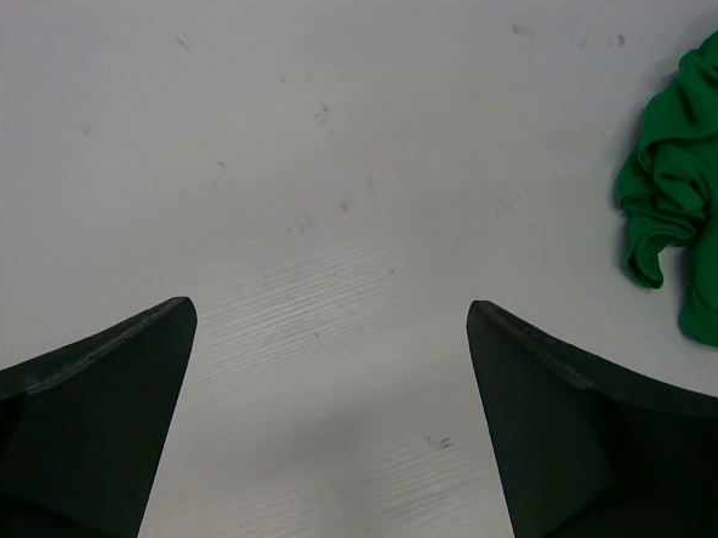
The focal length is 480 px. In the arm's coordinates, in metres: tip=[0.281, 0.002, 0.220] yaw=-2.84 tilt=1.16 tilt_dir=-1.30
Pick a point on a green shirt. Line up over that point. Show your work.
Green shirt: at (685, 199)
Going straight down, the gripper lands at: (323, 354)
Offset right in the picture ≈ 0.265 m
Offset up in the picture ≈ 0.111 m
Picture right, in the arm's axes = (cos(yaw), sin(yaw)) = (cos(-2.84), sin(-2.84)) = (-0.955, -0.297)
Picture up, in the arm's axes = (-sin(yaw), cos(yaw)) = (0.297, -0.955)
Move = offset right · picture right + offset up · picture up = 0.265 · (-0.955, -0.297) + 0.111 · (0.297, -0.955) = (-0.220, -0.185) m
Goal = tip + move = (0.281, 0.002) + (-0.220, -0.185) = (0.061, -0.183) m
Distance to move = √((-0.220)² + (-0.185)²) = 0.287 m
Lined up to begin with (within 0.02 m)? 0.287 ≥ 0.02, so no
